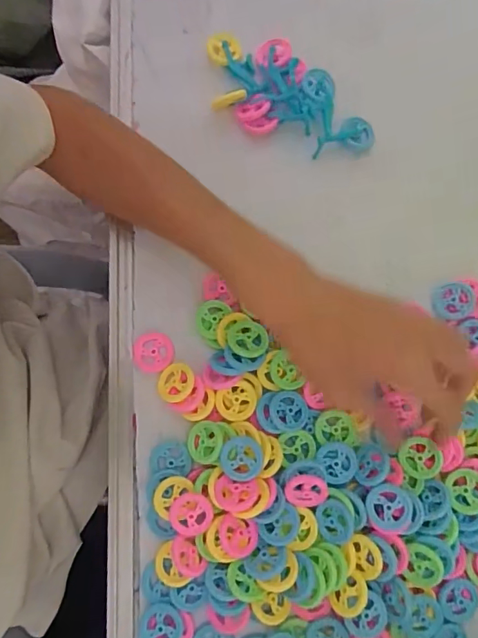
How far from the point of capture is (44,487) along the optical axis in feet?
1.253

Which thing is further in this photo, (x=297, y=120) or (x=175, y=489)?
(x=297, y=120)

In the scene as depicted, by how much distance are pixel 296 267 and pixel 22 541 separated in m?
0.299

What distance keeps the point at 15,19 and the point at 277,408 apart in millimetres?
806

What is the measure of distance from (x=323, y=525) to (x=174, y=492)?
107 mm

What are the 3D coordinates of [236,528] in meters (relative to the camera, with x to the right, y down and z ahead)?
(-0.002, 0.144, 0.317)

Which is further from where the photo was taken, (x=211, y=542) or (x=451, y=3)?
(x=451, y=3)

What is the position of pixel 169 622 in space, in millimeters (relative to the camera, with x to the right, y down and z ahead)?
(-47, 207, 316)

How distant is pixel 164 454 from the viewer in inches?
13.30

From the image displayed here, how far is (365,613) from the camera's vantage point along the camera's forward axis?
31.3 cm

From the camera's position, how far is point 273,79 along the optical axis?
0.384 metres

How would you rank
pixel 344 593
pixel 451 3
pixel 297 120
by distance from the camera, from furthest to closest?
pixel 451 3
pixel 297 120
pixel 344 593

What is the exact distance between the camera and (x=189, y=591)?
0.319 m

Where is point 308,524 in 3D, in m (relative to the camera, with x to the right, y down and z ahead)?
(0.049, 0.145, 0.327)

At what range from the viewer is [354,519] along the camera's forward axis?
0.322 m

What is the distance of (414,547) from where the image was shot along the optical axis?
31.6 cm

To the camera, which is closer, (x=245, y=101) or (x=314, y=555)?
(x=314, y=555)

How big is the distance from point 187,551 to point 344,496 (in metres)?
0.115

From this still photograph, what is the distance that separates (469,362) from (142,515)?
0.244 meters

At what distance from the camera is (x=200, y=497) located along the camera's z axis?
1.046 feet

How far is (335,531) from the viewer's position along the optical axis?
1.066 feet

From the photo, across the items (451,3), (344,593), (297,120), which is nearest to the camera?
(344,593)

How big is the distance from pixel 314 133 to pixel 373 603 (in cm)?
35.3
